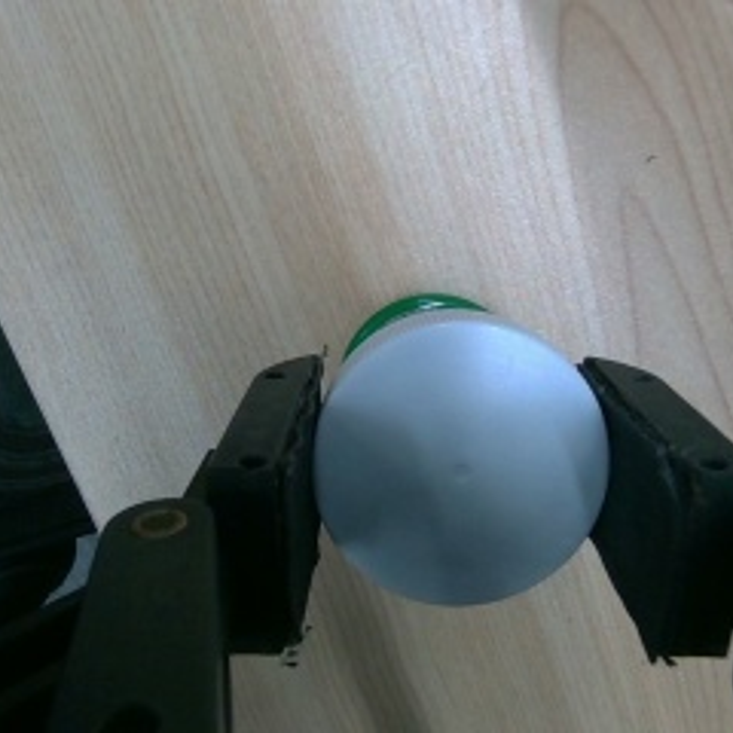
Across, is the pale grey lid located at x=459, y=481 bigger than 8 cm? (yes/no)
No.
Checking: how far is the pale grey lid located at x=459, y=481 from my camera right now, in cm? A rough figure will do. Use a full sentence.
The pale grey lid located at x=459, y=481 sits 8 cm from the camera.
